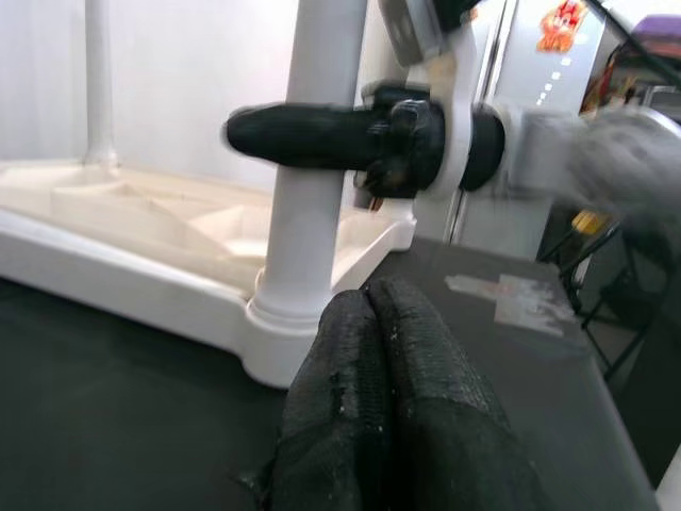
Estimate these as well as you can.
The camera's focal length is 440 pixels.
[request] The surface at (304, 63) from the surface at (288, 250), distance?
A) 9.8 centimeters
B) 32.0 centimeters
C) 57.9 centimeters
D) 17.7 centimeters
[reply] A) 9.8 centimeters
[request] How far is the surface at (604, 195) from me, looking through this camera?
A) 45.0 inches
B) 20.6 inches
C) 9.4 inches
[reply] C) 9.4 inches
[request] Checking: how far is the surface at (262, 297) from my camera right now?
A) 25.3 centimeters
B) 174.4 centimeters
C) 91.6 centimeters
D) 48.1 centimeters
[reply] A) 25.3 centimeters
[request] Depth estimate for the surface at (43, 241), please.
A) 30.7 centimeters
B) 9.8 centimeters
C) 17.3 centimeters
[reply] A) 30.7 centimeters
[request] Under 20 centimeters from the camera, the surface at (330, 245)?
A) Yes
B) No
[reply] B) No
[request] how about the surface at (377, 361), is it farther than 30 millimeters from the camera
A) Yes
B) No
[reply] A) Yes
